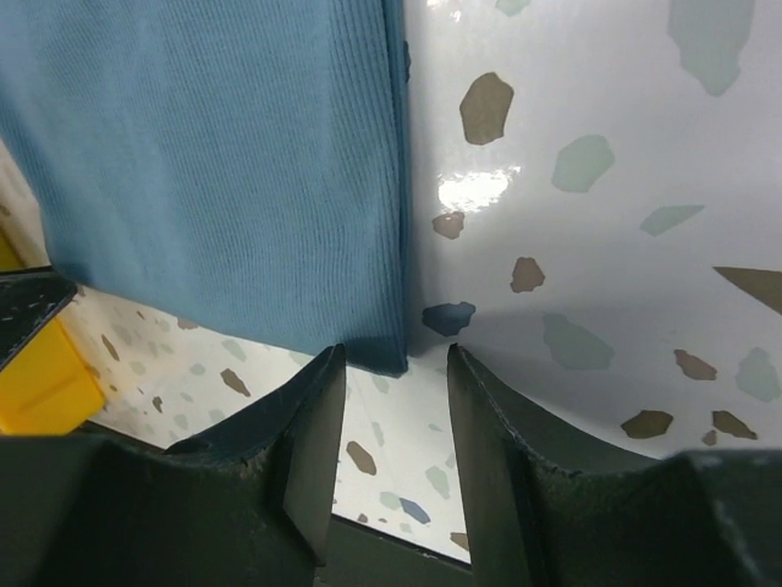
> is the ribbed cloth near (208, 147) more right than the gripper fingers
No
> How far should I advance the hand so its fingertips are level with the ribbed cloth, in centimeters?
The ribbed cloth: 5.1 centimeters.
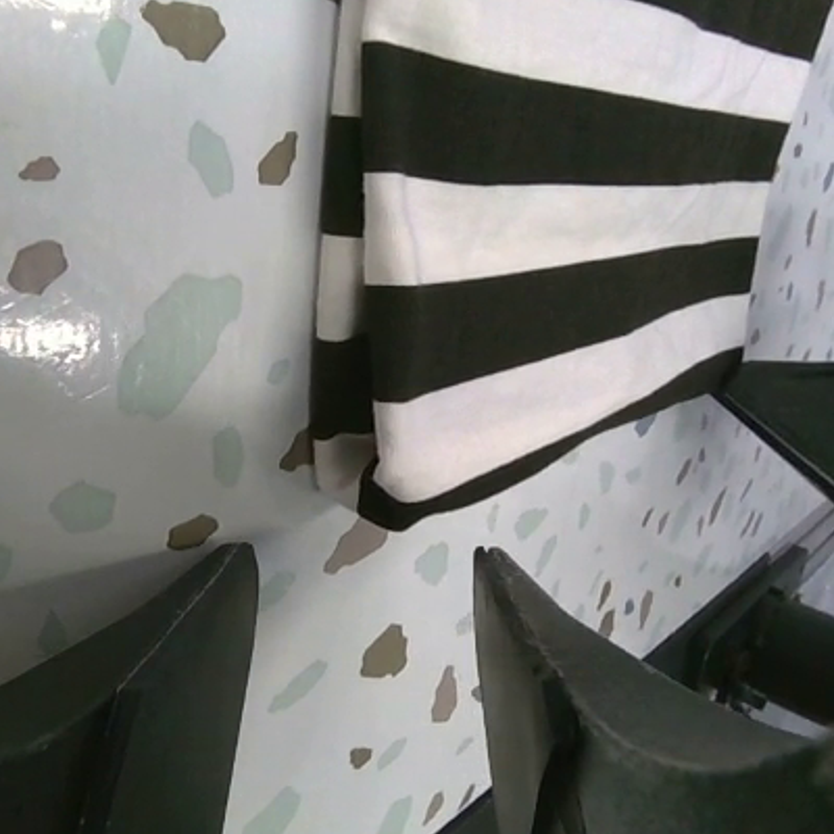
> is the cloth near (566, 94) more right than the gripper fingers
Yes
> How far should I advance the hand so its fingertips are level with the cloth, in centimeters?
The cloth: 8.0 centimeters.
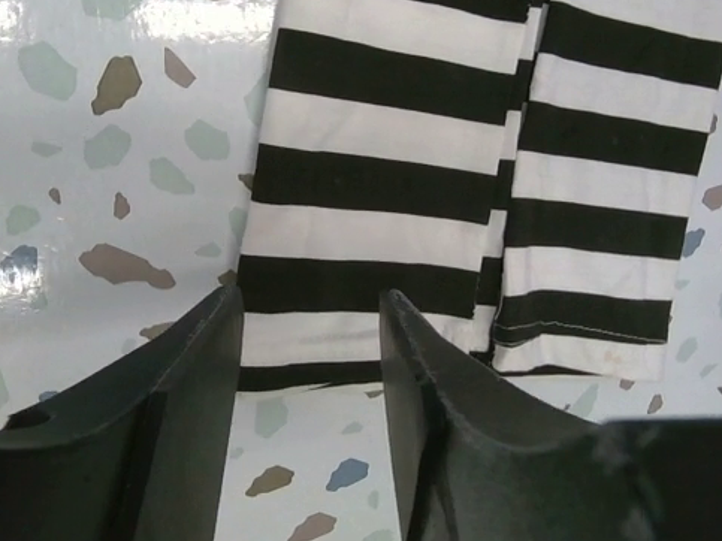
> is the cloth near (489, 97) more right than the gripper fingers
Yes
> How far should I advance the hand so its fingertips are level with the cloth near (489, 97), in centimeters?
The cloth near (489, 97): 9.8 centimeters.
